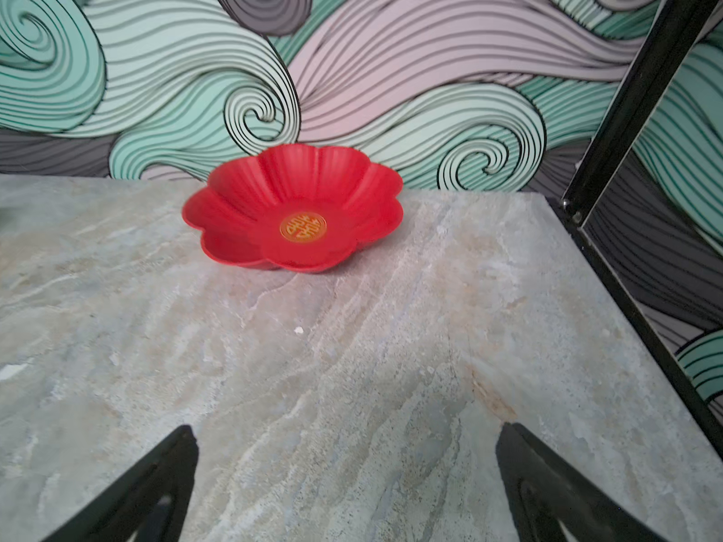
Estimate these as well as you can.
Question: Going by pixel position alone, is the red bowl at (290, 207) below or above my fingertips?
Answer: above

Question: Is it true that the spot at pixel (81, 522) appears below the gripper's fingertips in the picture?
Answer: yes

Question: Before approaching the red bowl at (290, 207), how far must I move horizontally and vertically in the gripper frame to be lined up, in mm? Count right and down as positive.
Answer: -76, 33

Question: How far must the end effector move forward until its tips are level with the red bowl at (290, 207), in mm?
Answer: 358

